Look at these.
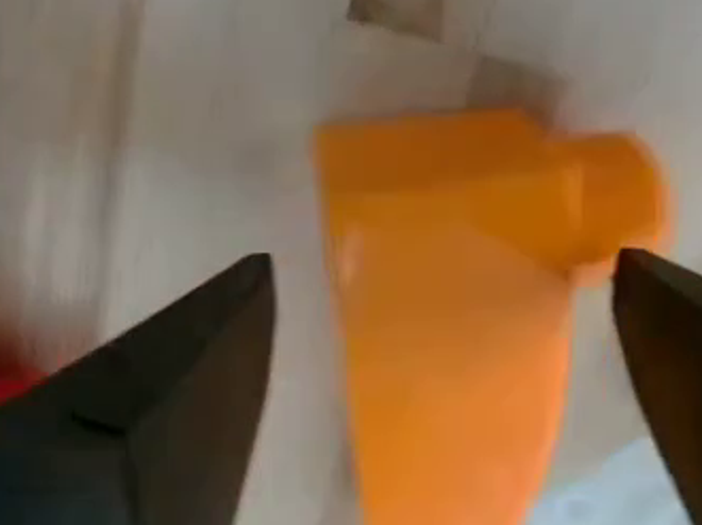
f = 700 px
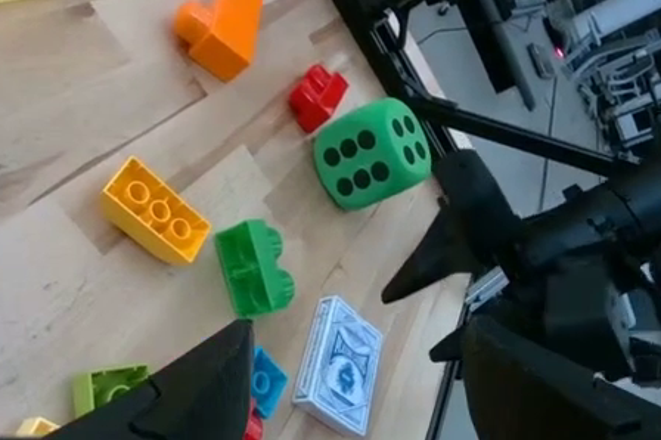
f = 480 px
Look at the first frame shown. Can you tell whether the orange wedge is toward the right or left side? Right.
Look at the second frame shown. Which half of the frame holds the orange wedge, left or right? Left.
